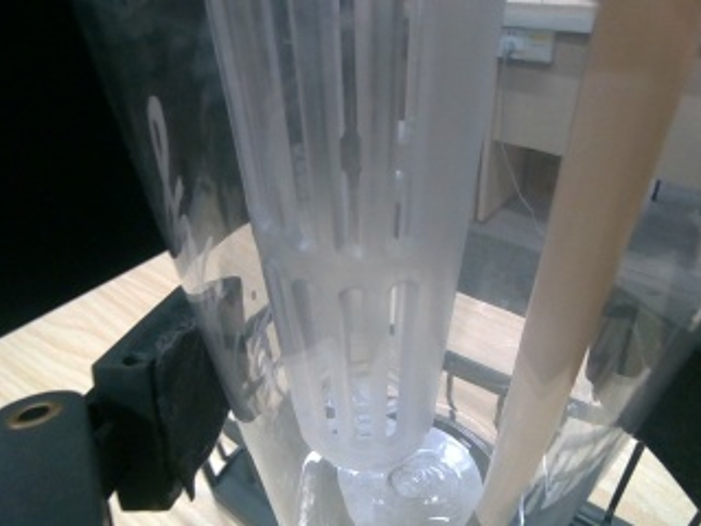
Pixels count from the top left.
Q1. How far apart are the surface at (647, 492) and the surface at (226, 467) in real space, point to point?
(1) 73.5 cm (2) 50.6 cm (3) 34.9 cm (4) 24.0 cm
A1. 4

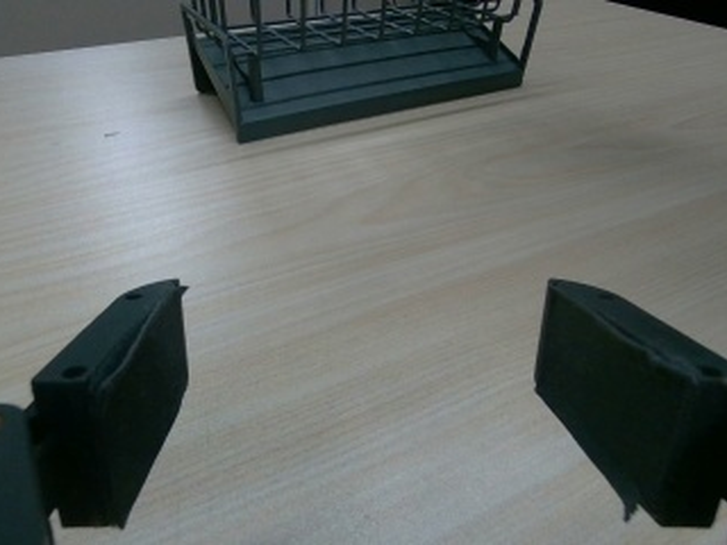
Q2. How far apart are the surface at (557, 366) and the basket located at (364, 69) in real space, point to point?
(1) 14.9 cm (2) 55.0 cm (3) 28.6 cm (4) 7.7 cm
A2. 3

